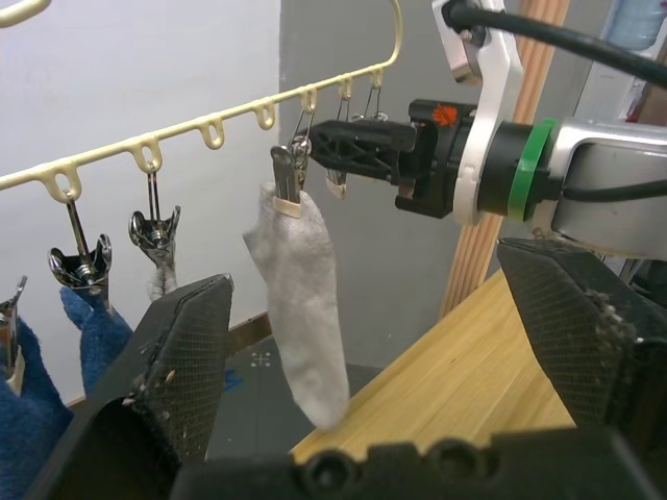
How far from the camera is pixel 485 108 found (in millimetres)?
194

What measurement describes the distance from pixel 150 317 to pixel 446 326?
0.484 metres

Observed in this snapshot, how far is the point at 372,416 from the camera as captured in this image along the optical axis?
382 mm

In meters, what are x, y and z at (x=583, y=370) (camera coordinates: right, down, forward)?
(0.043, 0.022, 0.072)

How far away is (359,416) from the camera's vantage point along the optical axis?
0.379 meters

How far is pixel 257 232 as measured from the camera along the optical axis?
0.276 meters

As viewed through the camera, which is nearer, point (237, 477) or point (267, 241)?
point (237, 477)

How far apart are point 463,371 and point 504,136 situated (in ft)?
1.078

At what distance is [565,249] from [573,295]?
1.7cm

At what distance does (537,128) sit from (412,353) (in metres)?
0.331

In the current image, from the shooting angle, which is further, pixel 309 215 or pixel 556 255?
pixel 309 215

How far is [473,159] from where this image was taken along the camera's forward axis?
0.649 ft

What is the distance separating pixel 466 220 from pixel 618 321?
0.153 metres

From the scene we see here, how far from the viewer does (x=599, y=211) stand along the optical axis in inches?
7.12

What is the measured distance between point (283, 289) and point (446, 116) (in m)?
0.153

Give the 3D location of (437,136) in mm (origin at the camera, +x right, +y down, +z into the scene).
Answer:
(51, -54, 208)

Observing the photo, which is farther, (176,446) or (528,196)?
(528,196)

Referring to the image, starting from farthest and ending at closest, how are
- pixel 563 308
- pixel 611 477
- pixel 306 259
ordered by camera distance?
pixel 306 259, pixel 563 308, pixel 611 477

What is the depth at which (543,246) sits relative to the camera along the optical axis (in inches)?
3.60

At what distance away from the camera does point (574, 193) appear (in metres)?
0.183

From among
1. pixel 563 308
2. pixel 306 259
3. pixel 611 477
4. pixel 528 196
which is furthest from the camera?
pixel 306 259

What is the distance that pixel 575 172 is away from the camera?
184mm

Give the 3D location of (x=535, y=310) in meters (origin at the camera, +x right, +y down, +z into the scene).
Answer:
(0.043, 0.014, 0.088)
